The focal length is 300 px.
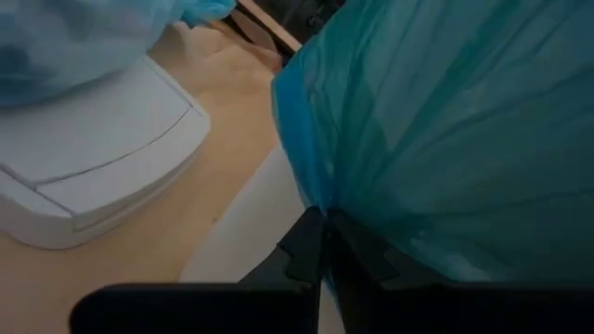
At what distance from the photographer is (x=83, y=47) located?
0.20 m

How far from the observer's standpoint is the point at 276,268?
0.208 feet

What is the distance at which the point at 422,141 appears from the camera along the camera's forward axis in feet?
0.35

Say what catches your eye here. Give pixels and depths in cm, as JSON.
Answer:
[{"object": "flat lid", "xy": [102, 152], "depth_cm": 21.6}]

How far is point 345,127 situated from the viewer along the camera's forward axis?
0.11 meters

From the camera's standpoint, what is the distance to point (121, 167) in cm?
21.8

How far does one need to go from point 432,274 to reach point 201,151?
0.30 m

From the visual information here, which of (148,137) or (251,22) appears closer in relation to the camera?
(148,137)

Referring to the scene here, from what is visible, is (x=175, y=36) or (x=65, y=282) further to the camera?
(x=175, y=36)

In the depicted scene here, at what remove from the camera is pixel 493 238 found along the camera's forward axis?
0.10m

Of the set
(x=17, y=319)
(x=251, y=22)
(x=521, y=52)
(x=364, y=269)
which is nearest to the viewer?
(x=364, y=269)

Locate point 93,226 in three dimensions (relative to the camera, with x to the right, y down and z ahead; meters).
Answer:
(-0.141, 0.039, 0.204)

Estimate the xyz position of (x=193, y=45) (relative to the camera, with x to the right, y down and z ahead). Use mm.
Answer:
(-154, -181, 437)

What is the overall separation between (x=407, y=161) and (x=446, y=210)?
0.071 feet

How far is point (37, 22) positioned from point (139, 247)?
15.9 centimetres

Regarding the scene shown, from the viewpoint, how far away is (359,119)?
0.356 ft

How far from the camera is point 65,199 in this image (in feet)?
0.61
